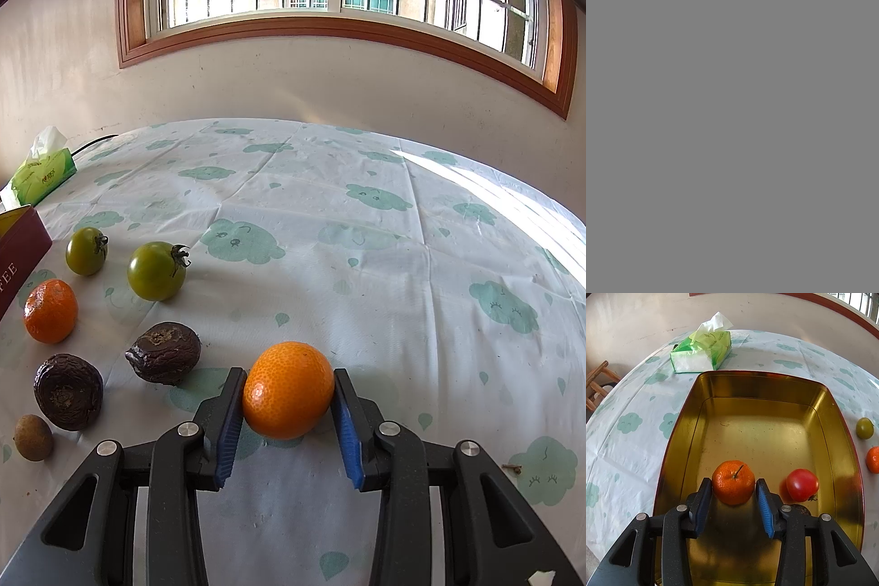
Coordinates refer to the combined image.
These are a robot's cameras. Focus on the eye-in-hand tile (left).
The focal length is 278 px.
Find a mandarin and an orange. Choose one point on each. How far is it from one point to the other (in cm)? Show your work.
Mandarin: pixel (50, 310), depth ~ 12.1 cm
Orange: pixel (288, 395), depth ~ 9.3 cm
Offset across the image ~ 14.4 cm
Depth offset = 12.1 - 9.3 = 2.8 cm
Total distance = sqrt(offset across the image**2 + depth offset**2) = sqrt(14.4**2 + 2.8**2) = 14.7 cm
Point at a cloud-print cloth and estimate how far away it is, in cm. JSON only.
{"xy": [424, 252], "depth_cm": 19.3}
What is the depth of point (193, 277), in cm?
17.3
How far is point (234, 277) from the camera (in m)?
0.172
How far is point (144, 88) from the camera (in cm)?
67.8
